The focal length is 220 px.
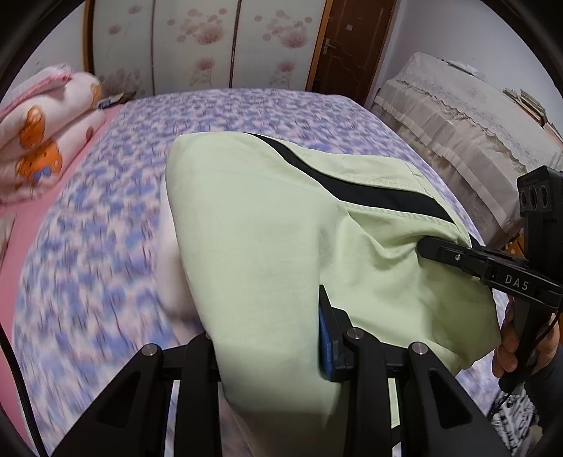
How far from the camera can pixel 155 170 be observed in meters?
0.534

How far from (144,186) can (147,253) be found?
0.733 ft

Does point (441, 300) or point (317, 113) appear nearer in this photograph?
point (441, 300)

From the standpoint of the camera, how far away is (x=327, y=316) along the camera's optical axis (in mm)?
94

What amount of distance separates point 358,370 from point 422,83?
195.0 centimetres

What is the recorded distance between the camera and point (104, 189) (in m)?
0.455

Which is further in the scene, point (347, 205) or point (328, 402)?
point (347, 205)

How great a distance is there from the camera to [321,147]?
0.705m

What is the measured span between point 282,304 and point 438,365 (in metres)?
0.074

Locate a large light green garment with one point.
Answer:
[267,239]

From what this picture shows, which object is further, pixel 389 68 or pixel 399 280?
pixel 389 68

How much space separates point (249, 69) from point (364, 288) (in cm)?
197.4

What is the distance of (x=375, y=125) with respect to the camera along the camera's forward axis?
938 millimetres

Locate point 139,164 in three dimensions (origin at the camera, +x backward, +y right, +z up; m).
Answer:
(-0.544, -0.437, 0.231)

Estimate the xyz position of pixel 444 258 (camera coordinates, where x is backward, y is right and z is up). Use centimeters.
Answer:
(-16.7, 16.1, -2.0)

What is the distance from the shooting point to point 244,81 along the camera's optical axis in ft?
4.967

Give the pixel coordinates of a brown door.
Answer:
(345, 45)

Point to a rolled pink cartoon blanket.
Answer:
(38, 134)

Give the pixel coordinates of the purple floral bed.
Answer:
(87,246)

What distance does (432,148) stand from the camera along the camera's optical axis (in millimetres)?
1069

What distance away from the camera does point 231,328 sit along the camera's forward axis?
85 mm
